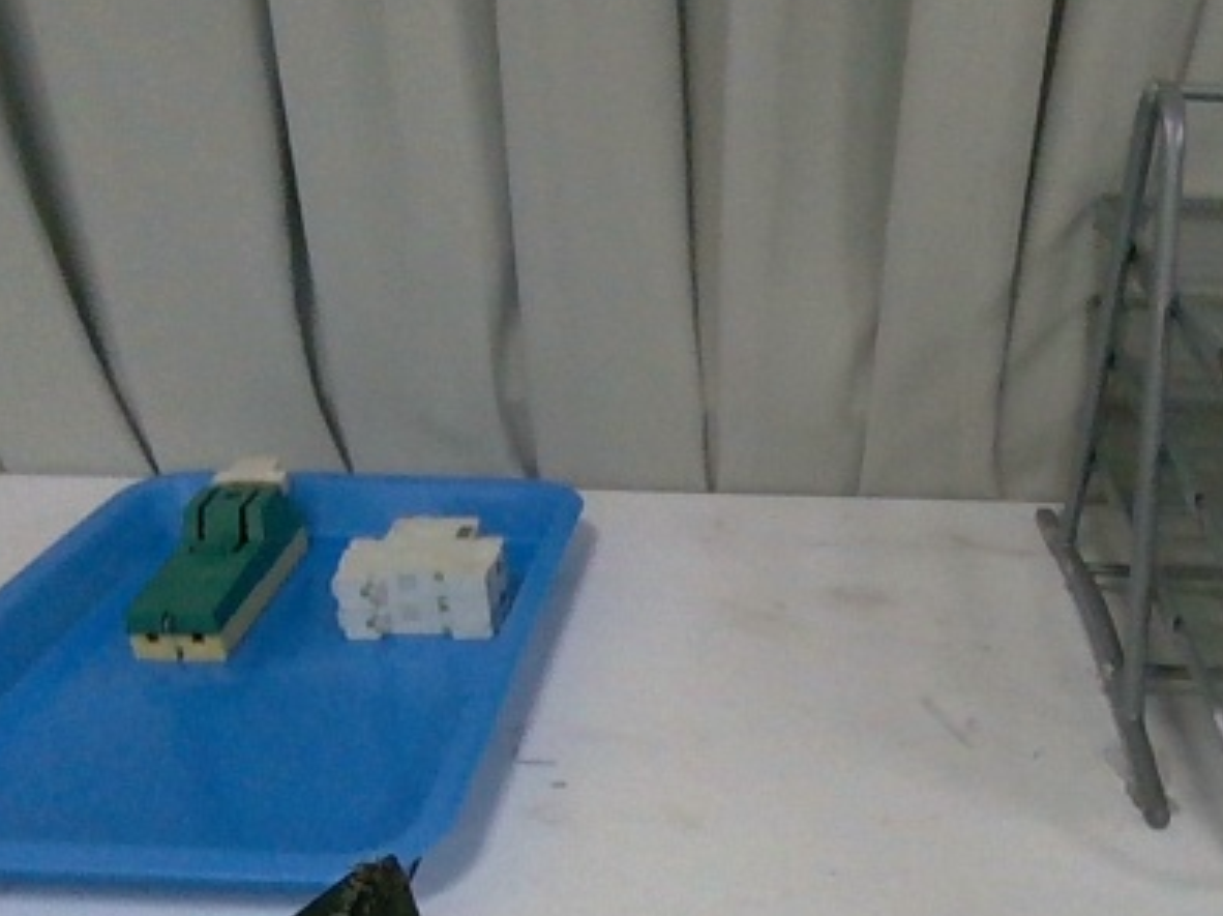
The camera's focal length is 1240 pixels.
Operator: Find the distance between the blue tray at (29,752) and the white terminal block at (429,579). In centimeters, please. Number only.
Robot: 18.6
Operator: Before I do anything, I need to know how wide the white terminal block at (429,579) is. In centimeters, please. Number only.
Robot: 8.4
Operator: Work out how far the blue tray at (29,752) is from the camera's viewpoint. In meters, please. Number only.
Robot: 0.529
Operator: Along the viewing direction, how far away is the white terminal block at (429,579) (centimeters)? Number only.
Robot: 60.5
